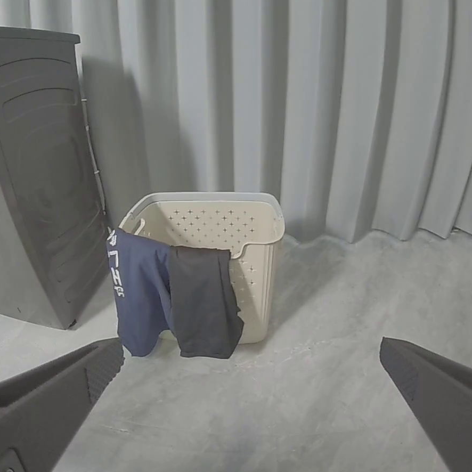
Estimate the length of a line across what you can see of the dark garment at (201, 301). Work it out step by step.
Actual size ≈ 13.8 cm
Edges: (171, 304), (236, 299)
Size in the image = √((236 - 171)² + (304 - 299)²) = 65 px
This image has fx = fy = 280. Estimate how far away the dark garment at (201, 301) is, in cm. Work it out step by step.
Depth = focal length × actual size / size in the image = 280 × 13.8 / 65 = 59.4 cm
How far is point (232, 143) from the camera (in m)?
1.036
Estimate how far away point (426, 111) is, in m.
0.893
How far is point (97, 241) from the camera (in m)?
0.910
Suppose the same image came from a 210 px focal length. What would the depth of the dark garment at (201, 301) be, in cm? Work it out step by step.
Depth = focal length × actual size / size in the image = 210 × 13.8 / 65 = 44.6 cm
